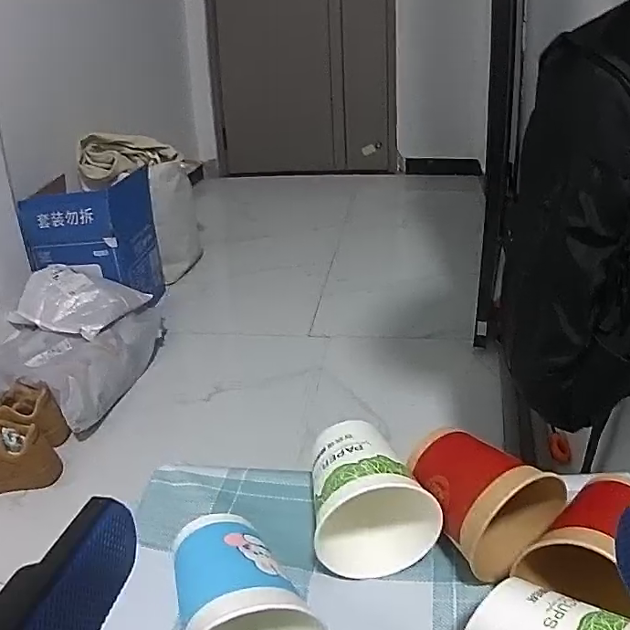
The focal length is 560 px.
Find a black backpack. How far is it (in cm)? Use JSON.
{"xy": [603, 238], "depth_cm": 48.8}
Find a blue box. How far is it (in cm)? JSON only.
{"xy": [91, 238], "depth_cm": 120.6}
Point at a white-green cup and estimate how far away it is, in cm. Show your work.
Location: (370, 503)
Endpoints: (374, 427), (379, 577)
Size in pixels = √((379 - 374)² + (577 - 427)²) = 150 px
Real size ≈ 9.0 cm
Depth = focal length × real size / size in pixels = 560 × 9.0 / 150 = 33.6 cm
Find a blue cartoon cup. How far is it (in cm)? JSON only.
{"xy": [242, 608], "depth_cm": 21.7}
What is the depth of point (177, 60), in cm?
207.9
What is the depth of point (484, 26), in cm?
210.0
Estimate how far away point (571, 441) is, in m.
0.962
